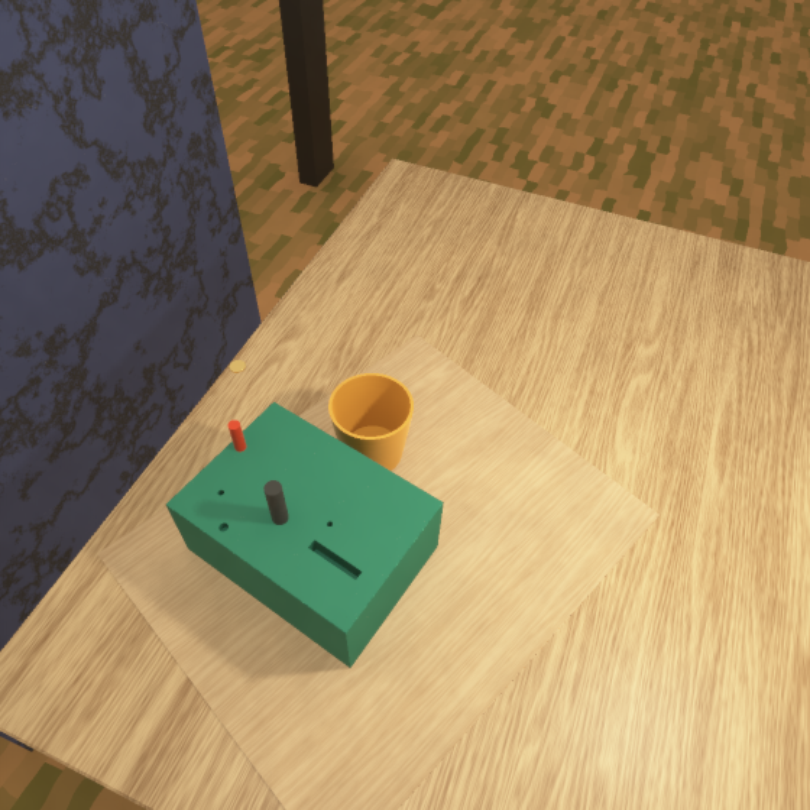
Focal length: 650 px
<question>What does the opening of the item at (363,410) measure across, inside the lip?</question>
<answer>7.3 centimeters.</answer>
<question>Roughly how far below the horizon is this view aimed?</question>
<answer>51°.</answer>
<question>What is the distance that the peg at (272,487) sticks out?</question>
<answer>4.5 centimeters.</answer>
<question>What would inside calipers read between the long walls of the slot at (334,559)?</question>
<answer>0.8 centimeters.</answer>
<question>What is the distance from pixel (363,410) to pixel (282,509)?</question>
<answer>17.9 centimeters.</answer>
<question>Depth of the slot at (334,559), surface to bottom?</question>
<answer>1.6 centimeters.</answer>
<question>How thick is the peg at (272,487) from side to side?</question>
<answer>1.4 centimeters.</answer>
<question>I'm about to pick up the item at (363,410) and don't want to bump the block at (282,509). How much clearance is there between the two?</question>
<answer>1.2 centimeters.</answer>
